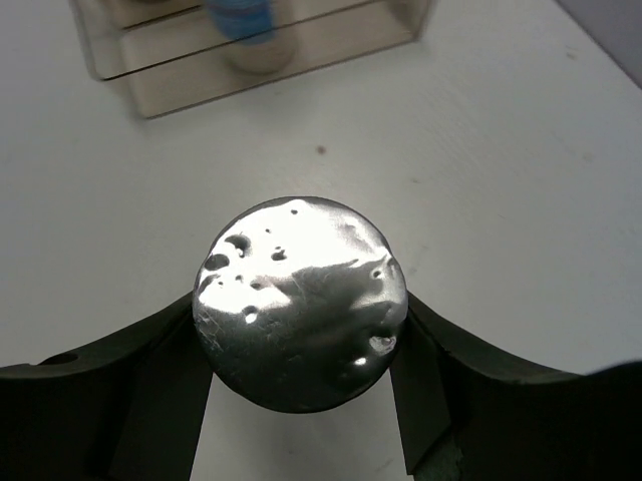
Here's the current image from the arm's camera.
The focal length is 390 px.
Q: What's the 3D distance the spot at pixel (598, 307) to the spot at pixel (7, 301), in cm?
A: 43.0 cm.
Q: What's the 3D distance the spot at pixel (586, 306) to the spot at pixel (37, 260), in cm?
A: 40.2 cm.
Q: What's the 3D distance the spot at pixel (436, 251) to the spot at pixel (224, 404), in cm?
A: 18.7 cm.
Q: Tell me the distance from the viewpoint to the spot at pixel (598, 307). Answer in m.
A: 0.278 m.
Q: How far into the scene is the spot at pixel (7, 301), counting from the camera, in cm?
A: 28.6 cm.
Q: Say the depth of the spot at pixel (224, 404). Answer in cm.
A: 27.6 cm.
